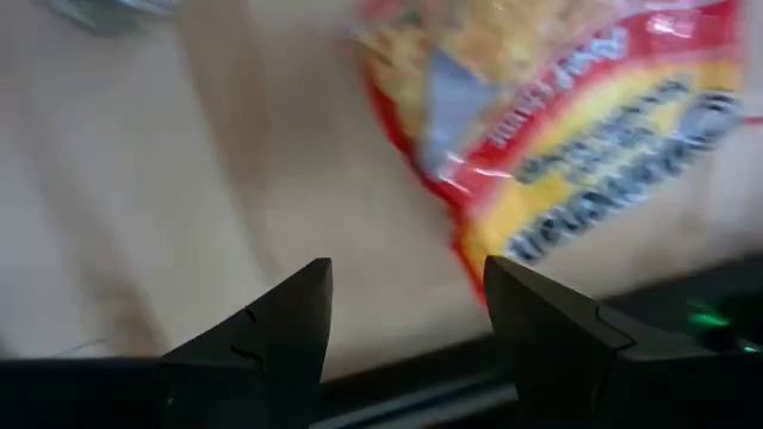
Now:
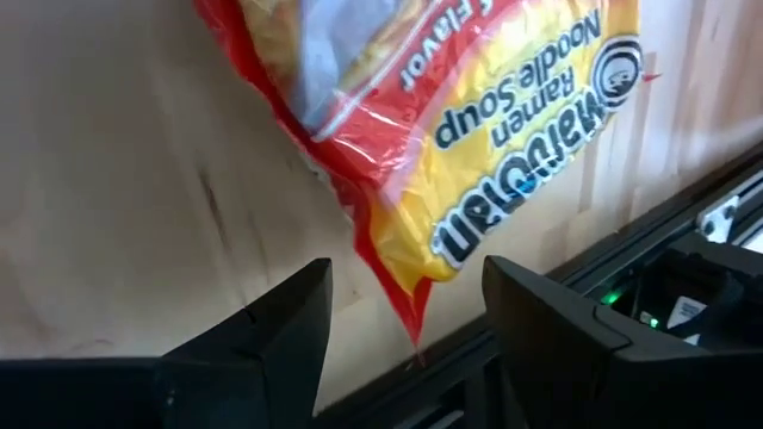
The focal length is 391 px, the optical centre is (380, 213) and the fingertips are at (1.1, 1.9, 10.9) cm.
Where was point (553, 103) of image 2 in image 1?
[632, 150]
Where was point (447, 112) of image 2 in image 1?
[530, 161]
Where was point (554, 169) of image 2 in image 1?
[628, 201]
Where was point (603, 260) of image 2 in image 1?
[696, 279]
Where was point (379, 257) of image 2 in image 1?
[463, 255]
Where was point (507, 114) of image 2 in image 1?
[583, 161]
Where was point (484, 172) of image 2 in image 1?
[556, 202]
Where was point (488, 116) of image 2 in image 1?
[565, 162]
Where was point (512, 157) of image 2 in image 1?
[583, 191]
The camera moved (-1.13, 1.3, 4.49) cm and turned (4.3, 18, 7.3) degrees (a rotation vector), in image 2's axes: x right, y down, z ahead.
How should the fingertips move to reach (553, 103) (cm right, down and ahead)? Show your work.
Same point in image 1: (632, 150)
Lens distortion: small
Without the rotation = (632, 150) rotated by (-4.3, -18, -7.3) degrees = (475, 166)
Disparity in x = 475 - 553 = -78 px
Pixels from centre = 475 - 380 = 95 px
Depth = (focal length * move right - pixels from centre * move ahead) / disparity = (391 * (-1.13) - 95 * 4.49) / (-78) = (-441.83 - 426.55) / (-78) = -868.38 / (-78) = 11.1 cm
Right of the camera = (x - centre x) * depth / focal length = (553 - 380) * 11.1 / 391 = 4.9 cm
Down from the camera = (y - centre y) * depth / focal length = (103 - 213) * 11.1 / 391 = -3.1 cm
Offset = (right, down, depth) - fingertips = (4.9, -3.1, 11.1) - (1.1, 1.9, 10.9) = (3.8, -5.0, 0.2) cm
Between the fingers? no
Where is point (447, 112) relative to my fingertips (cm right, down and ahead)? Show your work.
Same point in image 1: (530, 161)
Lens distortion: small
Without the rotation = (530, 161) rotated by (-4.3, -18, -7.3) degrees = (395, 183)
Disparity in y = 183 - 112 = 71 px
Pixels from centre = 183 - 213 = -30 px
Depth = (focal length * move down - pixels from centre * move ahead) / disparity = (391 * 1.3 - (-30) * 4.49) / 71 = (508.3 - (-134.7)) / 71 = 643 / 71 = 9.1 cm
Right of the camera = (x - centre x) * depth / focal length = (447 - 380) * 9.1 / 391 = 1.6 cm
Down from the camera = (y - centre y) * depth / focal length = (112 - 213) * 9.1 / 391 = -2.4 cm
Offset = (right, down, depth) - fingertips = (1.6, -2.4, 9.1) - (1.1, 1.9, 10.9) = (0.5, -4.3, -1.8) cm
Between the fingers? no
